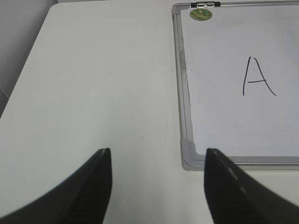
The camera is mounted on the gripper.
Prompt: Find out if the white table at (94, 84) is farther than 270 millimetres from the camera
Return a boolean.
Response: true

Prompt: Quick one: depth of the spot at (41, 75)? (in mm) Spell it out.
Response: four hundred ninety-nine millimetres

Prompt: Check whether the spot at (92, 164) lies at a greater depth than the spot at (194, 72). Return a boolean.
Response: false

